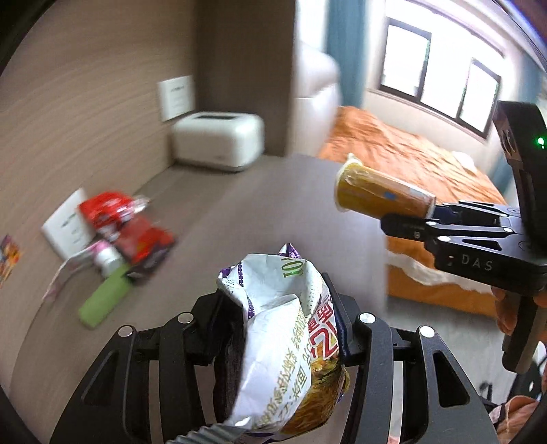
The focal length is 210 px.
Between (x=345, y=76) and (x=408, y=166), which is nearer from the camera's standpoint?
(x=408, y=166)

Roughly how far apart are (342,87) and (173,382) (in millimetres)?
2412

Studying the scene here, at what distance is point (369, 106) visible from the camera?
189.8cm

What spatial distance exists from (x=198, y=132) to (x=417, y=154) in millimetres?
1647

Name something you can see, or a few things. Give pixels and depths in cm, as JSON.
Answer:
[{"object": "grey table", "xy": [212, 218], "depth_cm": 29.7}, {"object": "green packet", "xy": [102, 301], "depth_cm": 17.1}, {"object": "small white bottle", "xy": [107, 259], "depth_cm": 19.9}]

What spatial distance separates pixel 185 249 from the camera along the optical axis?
0.839 feet

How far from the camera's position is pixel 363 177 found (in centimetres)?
16.2

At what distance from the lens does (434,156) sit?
1.354 meters

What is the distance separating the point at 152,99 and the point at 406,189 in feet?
1.363

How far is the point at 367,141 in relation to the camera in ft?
4.197

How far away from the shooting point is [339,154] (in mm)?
1073

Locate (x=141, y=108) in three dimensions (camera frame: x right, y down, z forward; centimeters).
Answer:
(-23.5, -21.4, 27.0)

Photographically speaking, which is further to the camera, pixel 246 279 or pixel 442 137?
pixel 442 137

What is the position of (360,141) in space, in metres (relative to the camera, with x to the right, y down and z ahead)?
(0.595, -0.602, 1.271)

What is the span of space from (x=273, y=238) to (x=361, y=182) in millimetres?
145

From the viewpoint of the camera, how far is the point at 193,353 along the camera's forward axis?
61mm

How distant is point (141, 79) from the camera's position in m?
0.238
